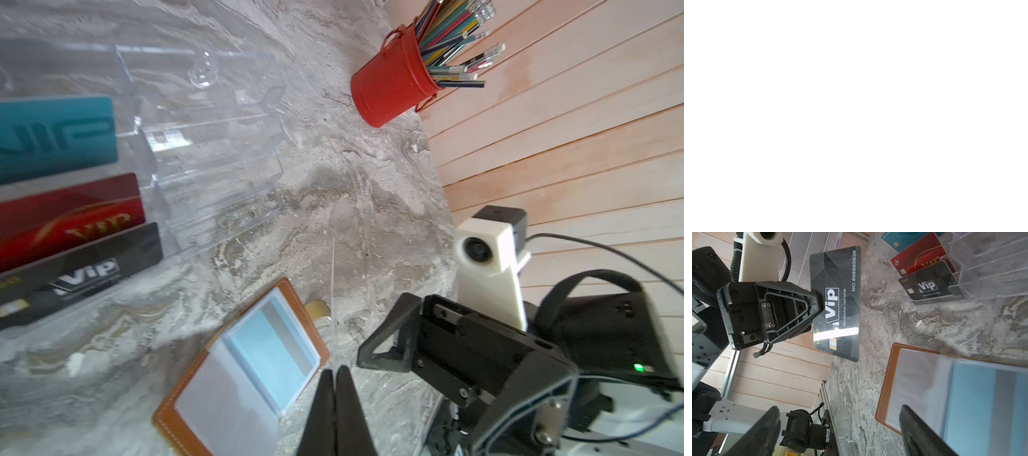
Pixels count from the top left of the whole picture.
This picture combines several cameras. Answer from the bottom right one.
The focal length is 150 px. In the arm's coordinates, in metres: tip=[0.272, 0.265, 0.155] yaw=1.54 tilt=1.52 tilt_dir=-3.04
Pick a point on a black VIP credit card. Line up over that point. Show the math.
Black VIP credit card: at (836, 302)
Where the gripper would land: (985, 445)
Error right in the image ≈ 0.037 m (measured parallel to the ground, though from here the point appears left of the landing spot)
Error up in the image ≈ 0.067 m
Image right, in the arm's axes = (cos(yaw), sin(yaw)) = (cos(1.54), sin(1.54)) = (0.031, 1.000)
Image up, in the arm's axes = (-sin(yaw), cos(yaw)) = (-1.000, 0.031)
Move = error right * image right + error up * image up = 0.037 * (0.031, 1.000) + 0.067 * (-1.000, 0.031) = (-0.066, 0.039) m
Target = tip + move = (0.272, 0.265) + (-0.066, 0.039) = (0.206, 0.304) m
Distance to move = sqrt((-0.066)^2 + 0.039^2) = 0.077 m
Already lined up (within 0.02 m)? 0.077 >= 0.02, so no
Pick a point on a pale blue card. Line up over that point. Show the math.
Pale blue card: at (981, 406)
Where the gripper would land: (985, 445)
Error right in the image ≈ 0.017 m (measured parallel to the ground, though from here the point appears left of the landing spot)
Error up in the image ≈ 0.023 m
Image right, in the arm's axes = (cos(yaw), sin(yaw)) = (cos(1.54), sin(1.54)) = (0.031, 1.000)
Image up, in the arm's axes = (-sin(yaw), cos(yaw)) = (-1.000, 0.031)
Move = error right * image right + error up * image up = 0.017 * (0.031, 1.000) + 0.023 * (-1.000, 0.031) = (-0.022, 0.018) m
Target = tip + move = (0.272, 0.265) + (-0.022, 0.018) = (0.250, 0.283) m
Distance to move = sqrt((-0.022)^2 + 0.018^2) = 0.028 m
Already lined up (within 0.02 m)? 0.028 >= 0.02, so no
